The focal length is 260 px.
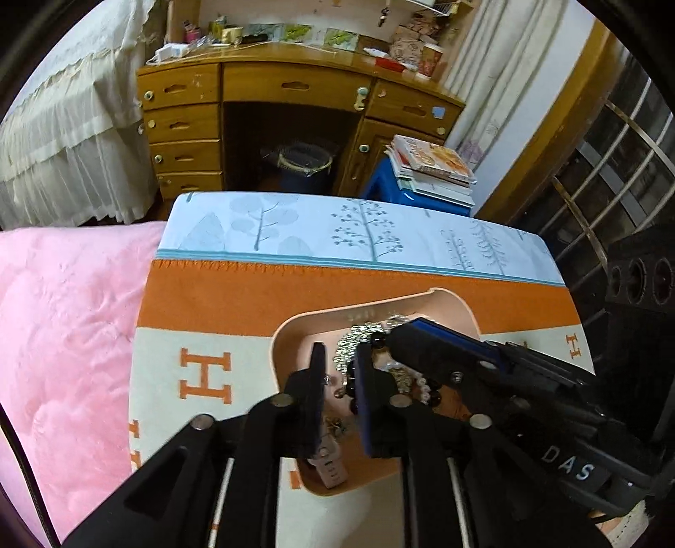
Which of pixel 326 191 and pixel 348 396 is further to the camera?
pixel 326 191

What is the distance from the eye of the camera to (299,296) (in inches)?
9.51

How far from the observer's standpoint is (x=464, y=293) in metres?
0.287

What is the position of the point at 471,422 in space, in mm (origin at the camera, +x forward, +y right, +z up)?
(63, 41, -41)

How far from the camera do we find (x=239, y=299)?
0.227 meters

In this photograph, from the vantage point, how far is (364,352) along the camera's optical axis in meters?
0.110

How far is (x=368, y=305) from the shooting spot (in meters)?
0.200

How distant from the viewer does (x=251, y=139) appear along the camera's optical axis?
3.267 feet

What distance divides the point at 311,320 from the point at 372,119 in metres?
0.855

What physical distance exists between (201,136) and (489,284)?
3.313 feet

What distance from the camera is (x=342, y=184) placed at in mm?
1032

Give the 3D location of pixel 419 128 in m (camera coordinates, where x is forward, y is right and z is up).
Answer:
(0.792, 0.309, 0.582)

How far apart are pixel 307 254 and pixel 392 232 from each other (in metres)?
0.116

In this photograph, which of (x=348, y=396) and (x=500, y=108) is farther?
(x=500, y=108)

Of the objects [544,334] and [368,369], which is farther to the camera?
[544,334]

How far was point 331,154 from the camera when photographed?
110.7 cm

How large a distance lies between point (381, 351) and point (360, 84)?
83.4cm

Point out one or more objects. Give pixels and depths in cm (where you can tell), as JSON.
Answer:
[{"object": "bin", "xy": [303, 165], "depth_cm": 102.8}, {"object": "wooden desk", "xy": [253, 84], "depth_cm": 62.2}, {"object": "fluffy pink quilt", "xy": [63, 316]}, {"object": "smooth pale blue sheet", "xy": [295, 228], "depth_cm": 28.5}]
